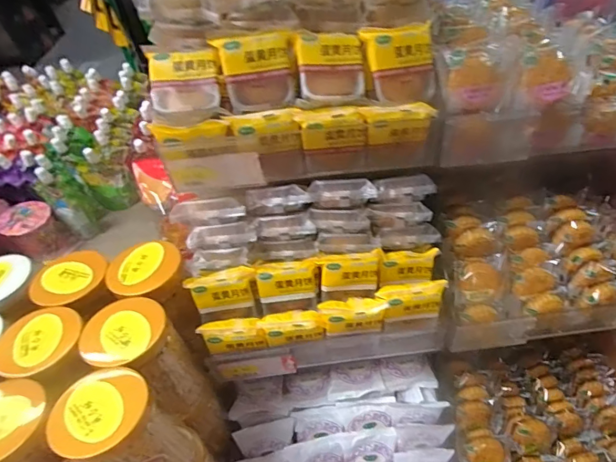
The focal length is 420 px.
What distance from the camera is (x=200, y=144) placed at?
457 millimetres

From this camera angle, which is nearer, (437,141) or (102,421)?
(102,421)

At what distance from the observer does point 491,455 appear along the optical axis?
1.755 feet

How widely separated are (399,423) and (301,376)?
0.157 meters

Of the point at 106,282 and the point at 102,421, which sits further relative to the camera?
the point at 106,282

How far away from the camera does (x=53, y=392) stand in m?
0.408

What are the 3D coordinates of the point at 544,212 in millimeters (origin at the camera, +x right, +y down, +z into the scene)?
(318, -25, 533)

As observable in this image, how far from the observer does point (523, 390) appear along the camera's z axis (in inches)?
24.42

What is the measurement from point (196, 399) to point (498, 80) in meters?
0.503

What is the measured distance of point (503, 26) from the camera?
18.57 inches

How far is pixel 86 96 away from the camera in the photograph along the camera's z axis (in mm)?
1161

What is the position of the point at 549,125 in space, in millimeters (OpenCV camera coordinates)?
(268, -117, 447)

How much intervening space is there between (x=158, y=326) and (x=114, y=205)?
69.1 centimetres

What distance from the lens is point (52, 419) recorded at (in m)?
0.378

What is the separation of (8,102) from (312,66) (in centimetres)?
96.5

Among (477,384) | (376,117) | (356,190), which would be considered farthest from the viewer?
(477,384)

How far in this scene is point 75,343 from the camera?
44.2cm

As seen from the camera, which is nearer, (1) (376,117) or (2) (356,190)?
(1) (376,117)

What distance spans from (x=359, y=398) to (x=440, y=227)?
0.268m

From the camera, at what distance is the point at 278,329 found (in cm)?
47.3

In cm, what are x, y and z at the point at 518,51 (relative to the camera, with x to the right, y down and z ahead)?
(22.4, -18.9, 44.0)

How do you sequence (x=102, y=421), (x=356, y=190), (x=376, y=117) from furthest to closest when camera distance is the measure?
(x=356, y=190) → (x=376, y=117) → (x=102, y=421)

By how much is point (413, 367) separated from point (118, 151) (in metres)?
0.826
